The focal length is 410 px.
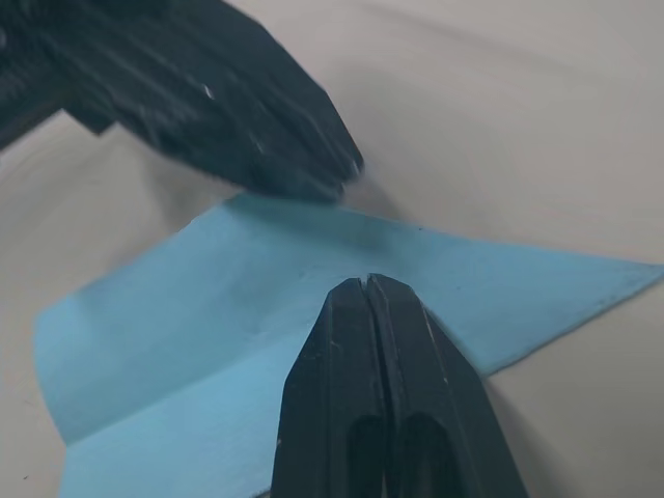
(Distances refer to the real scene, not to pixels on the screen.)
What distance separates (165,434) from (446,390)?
70 mm

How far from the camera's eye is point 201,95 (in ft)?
0.26

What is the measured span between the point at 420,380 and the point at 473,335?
0.094 ft

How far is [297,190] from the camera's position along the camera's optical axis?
0.09 m

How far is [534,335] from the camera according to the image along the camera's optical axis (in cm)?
8.3

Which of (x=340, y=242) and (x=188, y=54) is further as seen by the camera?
(x=340, y=242)

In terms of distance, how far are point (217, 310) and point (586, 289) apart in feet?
0.29

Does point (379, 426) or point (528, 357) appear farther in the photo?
point (528, 357)

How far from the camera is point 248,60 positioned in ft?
0.28

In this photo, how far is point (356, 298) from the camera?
80 millimetres

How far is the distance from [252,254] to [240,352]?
2.7 centimetres

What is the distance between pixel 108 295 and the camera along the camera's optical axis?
121 millimetres

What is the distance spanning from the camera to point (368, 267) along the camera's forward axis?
0.340ft

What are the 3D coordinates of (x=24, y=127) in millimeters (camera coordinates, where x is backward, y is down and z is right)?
(-96, -28, -73)

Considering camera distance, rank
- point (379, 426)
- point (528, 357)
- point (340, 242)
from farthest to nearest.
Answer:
point (340, 242)
point (528, 357)
point (379, 426)

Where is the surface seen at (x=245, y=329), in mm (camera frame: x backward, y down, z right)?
(-105, 21, -22)

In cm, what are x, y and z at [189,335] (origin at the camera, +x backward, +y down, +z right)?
(-10.8, 2.4, -3.8)

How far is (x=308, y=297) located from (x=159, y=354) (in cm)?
4.2

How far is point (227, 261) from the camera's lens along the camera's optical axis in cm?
11.5

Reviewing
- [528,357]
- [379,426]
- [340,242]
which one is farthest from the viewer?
[340,242]

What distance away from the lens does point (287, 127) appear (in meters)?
0.09

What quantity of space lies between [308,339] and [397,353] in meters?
0.02

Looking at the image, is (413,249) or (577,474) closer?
(577,474)
